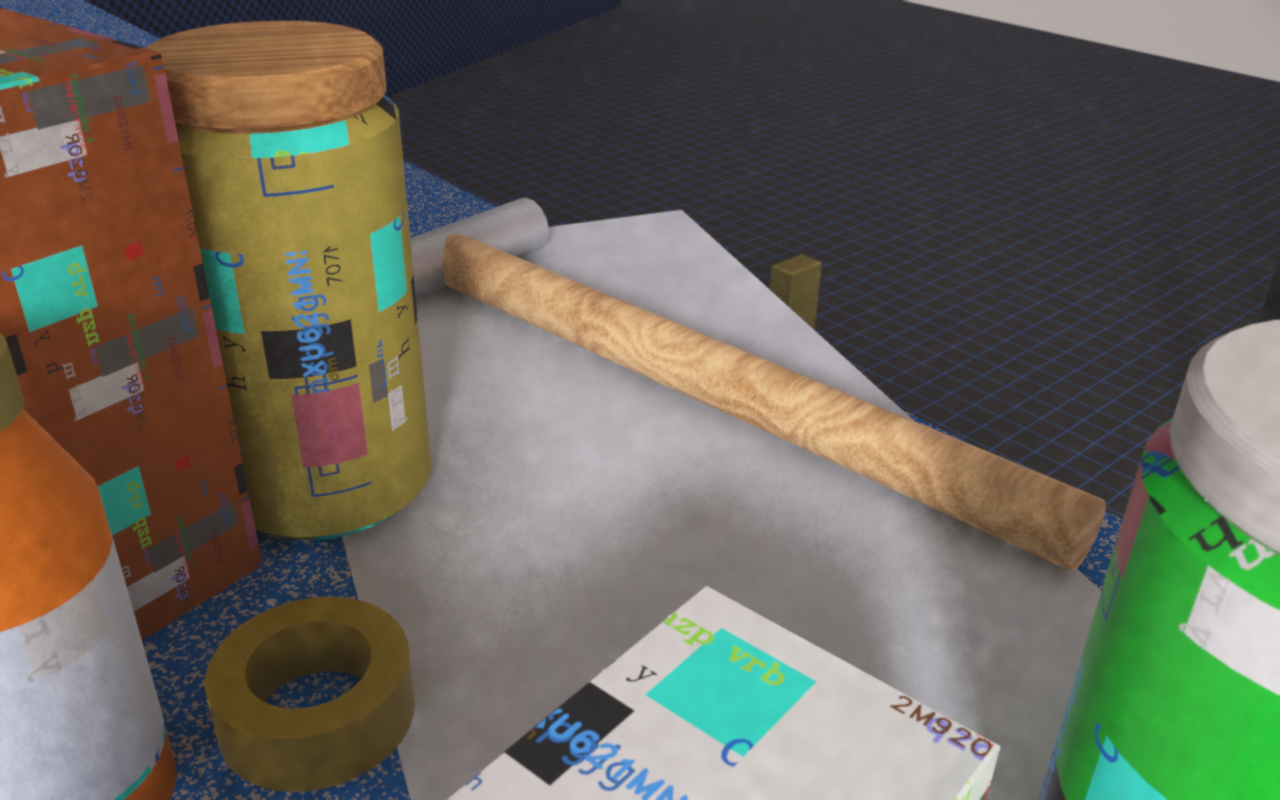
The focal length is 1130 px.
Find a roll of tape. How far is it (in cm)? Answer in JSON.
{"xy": [322, 730], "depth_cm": 27.6}
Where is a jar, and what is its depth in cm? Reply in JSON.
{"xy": [306, 266], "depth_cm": 31.5}
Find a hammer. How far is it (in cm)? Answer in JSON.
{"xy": [757, 388], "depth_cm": 41.7}
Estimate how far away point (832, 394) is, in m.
0.406
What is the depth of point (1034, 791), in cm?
28.8
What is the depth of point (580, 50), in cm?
447.7
